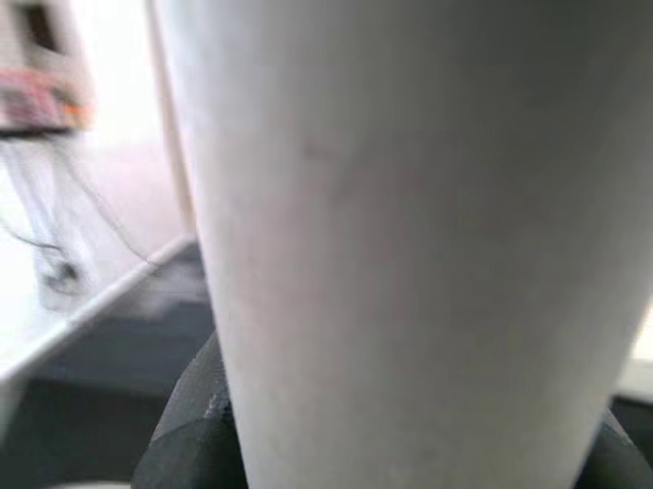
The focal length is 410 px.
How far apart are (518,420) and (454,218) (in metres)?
0.032

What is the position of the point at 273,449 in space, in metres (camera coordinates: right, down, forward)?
(-0.009, 0.035, 0.069)

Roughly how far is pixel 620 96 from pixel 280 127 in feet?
0.188

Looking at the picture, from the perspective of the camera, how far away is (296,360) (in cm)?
6.4

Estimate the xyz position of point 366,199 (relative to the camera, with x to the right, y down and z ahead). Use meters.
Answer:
(0.006, -0.006, 0.062)

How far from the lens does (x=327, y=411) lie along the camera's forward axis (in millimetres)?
65

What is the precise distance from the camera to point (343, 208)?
6.1 centimetres

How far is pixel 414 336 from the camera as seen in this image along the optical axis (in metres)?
0.061

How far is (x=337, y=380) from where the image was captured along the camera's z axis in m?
0.064

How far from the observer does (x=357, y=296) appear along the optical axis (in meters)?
0.061

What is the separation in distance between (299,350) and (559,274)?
4.0 centimetres

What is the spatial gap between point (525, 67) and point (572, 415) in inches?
2.15

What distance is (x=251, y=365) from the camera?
6.7 cm

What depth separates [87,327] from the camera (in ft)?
1.414

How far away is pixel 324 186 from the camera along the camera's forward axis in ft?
0.198

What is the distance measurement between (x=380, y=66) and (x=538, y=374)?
52mm

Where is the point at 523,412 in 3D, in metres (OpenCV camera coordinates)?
(0.029, 0.026, 0.062)
